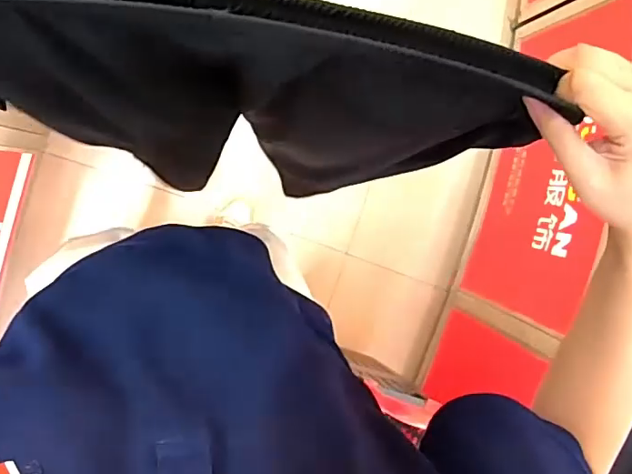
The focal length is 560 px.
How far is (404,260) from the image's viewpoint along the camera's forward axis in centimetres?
153.1

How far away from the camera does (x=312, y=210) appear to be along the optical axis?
142.2 centimetres

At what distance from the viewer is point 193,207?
1.376m

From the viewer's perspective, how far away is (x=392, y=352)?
1.487 meters

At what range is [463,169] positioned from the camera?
153.6 centimetres

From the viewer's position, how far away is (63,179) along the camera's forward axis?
53.91 inches

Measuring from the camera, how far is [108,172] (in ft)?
4.733

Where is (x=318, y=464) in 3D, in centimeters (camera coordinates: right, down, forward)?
(0.8, 11.7, 27.9)

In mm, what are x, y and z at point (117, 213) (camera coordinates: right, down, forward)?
(-532, -64, 1440)

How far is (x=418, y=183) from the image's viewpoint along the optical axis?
1496mm

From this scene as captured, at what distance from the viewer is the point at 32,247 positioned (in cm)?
127.6
